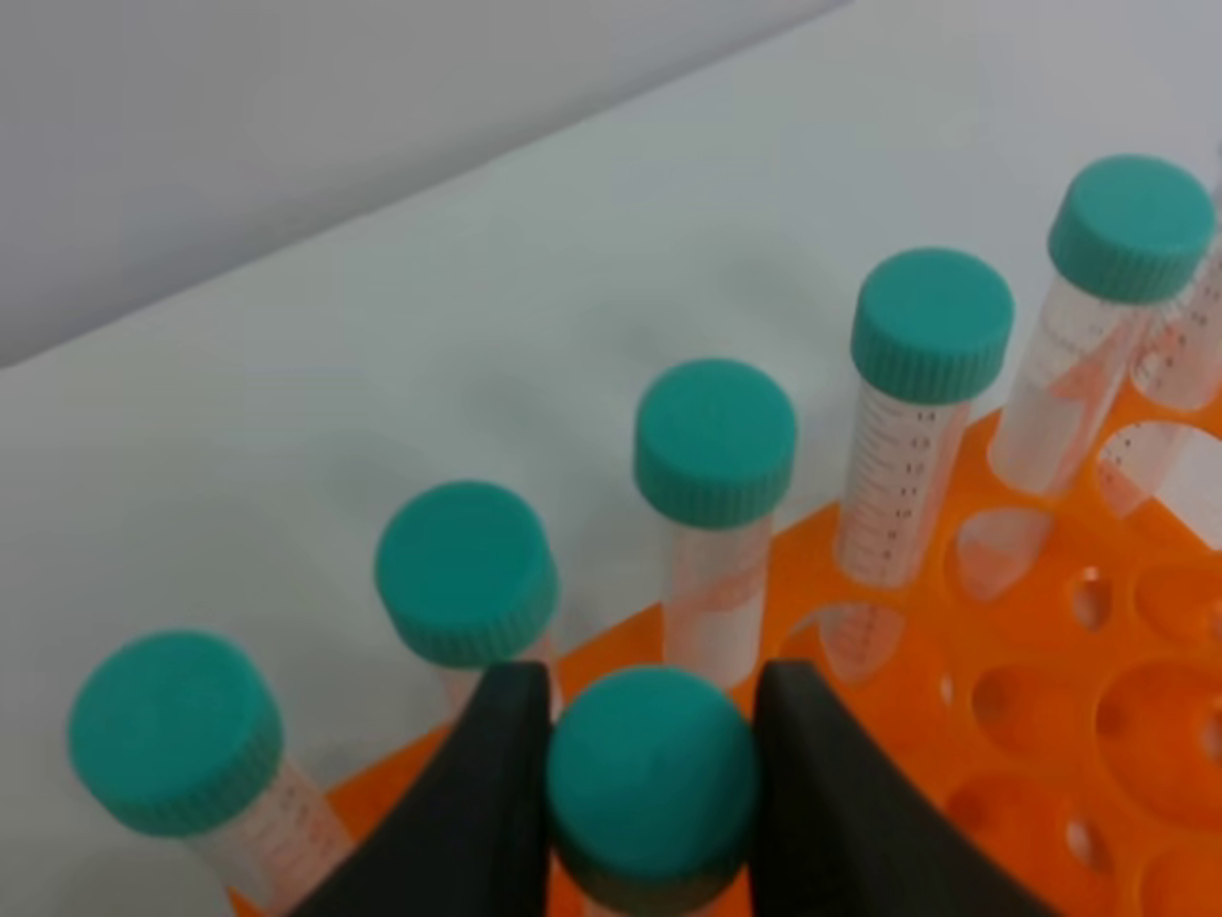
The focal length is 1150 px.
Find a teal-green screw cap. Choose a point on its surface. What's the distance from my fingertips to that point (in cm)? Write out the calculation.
Where the fingertips would meet: at (652, 747), depth ~ 12.4 cm
Teal-green screw cap: at (653, 778), depth ~ 10.5 cm
Ahead = object depth - fingertip depth = 10.5 - 12.4 = -1.9 cm
Right of the fingertips ~ 0.0 cm
Down from the fingertips ~ -0.2 cm
Total distance = sqrt(ahead**2 + right**2 + down**2) = sqrt((-1.9)**2 + 0.0**2 + (-0.2)**2) = 1.9 cm
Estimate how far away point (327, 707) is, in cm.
27.3
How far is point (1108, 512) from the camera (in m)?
0.23
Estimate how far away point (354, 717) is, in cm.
27.1
